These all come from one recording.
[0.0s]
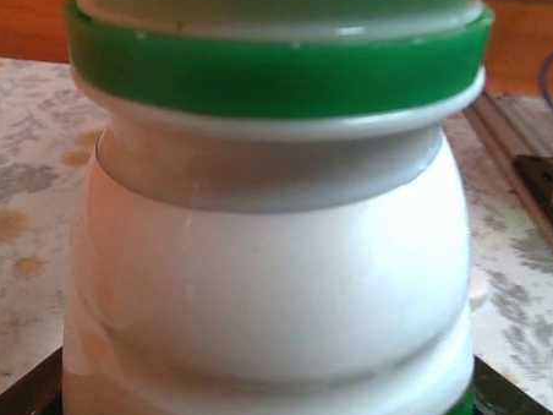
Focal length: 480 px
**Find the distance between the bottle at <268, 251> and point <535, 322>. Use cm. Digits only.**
28.5

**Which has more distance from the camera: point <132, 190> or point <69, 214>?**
point <69, 214>

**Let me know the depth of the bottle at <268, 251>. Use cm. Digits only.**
5.4

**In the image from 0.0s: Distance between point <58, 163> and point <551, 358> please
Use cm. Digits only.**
37.4

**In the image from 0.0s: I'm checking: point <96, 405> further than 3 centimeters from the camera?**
Yes.

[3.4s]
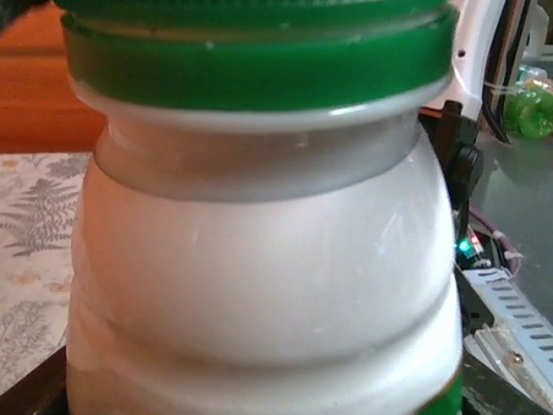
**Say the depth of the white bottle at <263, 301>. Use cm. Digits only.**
5.5

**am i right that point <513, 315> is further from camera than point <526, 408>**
Yes.

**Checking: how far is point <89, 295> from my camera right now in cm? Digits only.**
6.3

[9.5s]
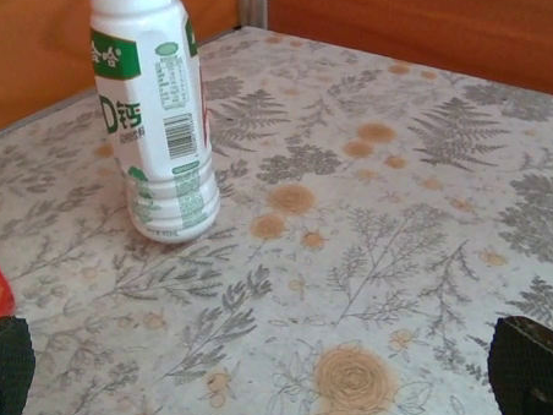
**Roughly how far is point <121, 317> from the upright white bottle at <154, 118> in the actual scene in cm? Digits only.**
13.5

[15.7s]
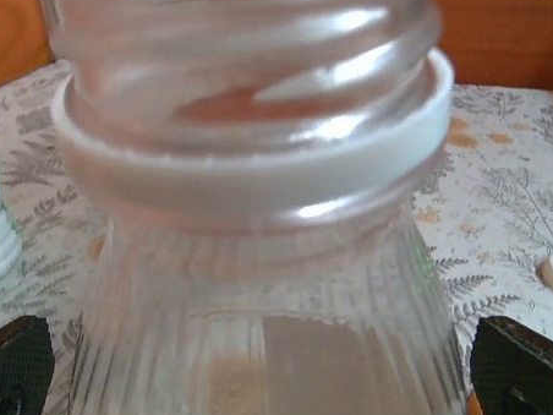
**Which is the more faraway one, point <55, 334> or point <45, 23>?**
point <45, 23>

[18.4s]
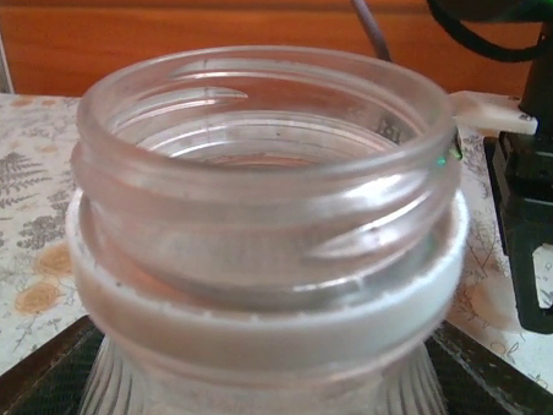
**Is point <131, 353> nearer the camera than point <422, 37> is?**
Yes.

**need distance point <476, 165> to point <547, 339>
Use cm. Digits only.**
23.8

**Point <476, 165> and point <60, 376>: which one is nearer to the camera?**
point <60, 376>

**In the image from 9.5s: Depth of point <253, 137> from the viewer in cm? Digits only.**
49.6

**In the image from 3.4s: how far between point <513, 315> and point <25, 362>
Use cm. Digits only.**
37.5

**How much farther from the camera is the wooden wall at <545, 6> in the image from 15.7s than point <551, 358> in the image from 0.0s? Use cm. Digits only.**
30.0

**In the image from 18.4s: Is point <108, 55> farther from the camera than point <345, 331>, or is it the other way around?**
point <108, 55>

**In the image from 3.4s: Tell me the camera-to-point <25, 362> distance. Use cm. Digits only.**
33.3

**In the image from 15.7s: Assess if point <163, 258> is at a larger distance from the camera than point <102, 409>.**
Yes.

